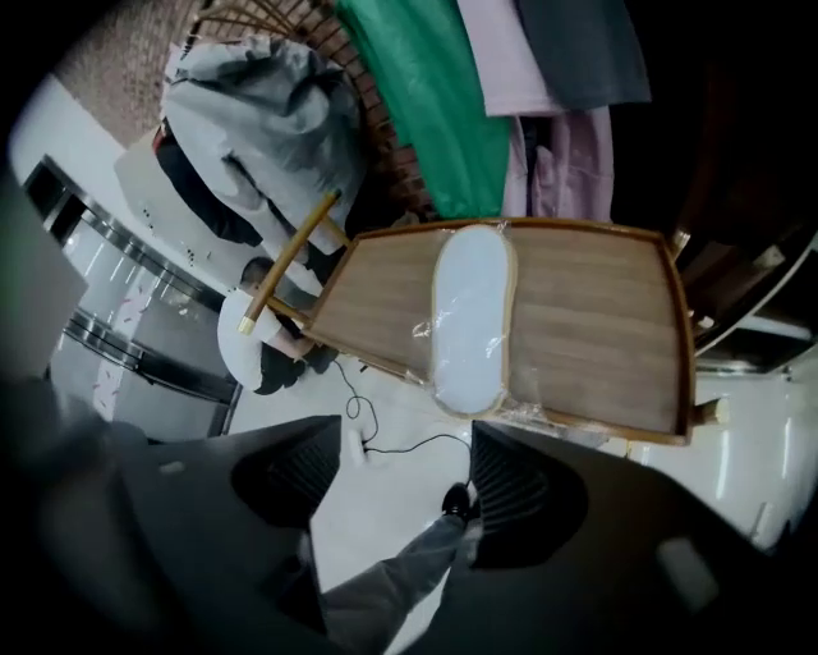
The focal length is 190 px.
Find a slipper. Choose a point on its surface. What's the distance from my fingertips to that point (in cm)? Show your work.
Where the fingertips would meet: pixel (397, 416), depth ≈ 10.7 cm
Slipper: pixel (472, 314), depth ≈ 25.5 cm
Ahead = object depth - fingertip depth = 25.5 - 10.7 = 14.8 cm
Right of the fingertips ≈ 9.3 cm
Down from the fingertips ≈ -6.9 cm
Distance = sqrt(ahead^2 + right^2 + down^2) = sqrt(14.8^2 + 9.3^2 + (-6.9)^2) = 18.8 cm
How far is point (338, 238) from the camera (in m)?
0.471
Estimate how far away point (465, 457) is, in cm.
72.2
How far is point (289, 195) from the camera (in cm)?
38.5
